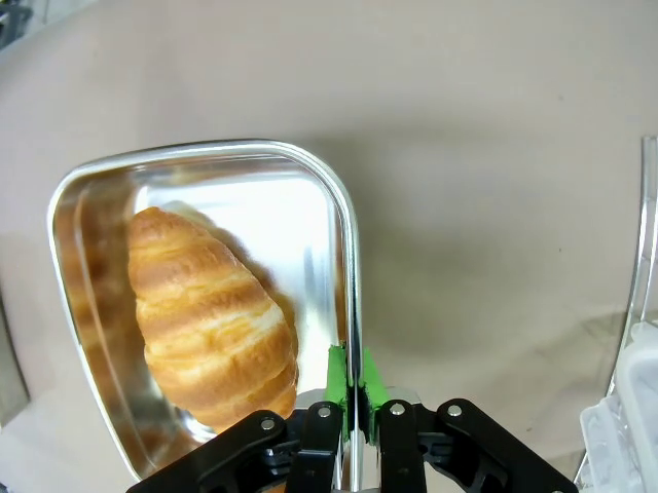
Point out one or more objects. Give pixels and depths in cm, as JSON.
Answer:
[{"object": "bread", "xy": [212, 318], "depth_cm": 14.5}]

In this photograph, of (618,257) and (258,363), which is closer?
(258,363)

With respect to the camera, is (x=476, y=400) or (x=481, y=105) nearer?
(x=481, y=105)

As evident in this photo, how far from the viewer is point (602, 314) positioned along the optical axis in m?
0.183

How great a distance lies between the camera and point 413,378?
208mm

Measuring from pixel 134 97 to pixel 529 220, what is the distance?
9.62 inches

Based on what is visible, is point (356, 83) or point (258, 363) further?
point (356, 83)

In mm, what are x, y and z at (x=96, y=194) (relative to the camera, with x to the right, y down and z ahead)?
(-111, -30, 152)

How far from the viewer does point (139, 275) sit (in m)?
0.149

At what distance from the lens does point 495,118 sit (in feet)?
0.564

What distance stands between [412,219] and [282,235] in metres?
0.068

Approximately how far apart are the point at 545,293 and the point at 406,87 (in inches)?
5.38

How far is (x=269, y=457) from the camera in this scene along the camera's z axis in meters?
0.088

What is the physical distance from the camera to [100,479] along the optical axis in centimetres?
28.3

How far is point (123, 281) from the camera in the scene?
169 mm

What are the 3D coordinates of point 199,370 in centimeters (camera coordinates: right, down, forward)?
(-5.3, 4.6, 14.1)

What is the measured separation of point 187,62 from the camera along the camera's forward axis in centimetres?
18.7

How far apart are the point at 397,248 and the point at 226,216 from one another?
0.291 ft
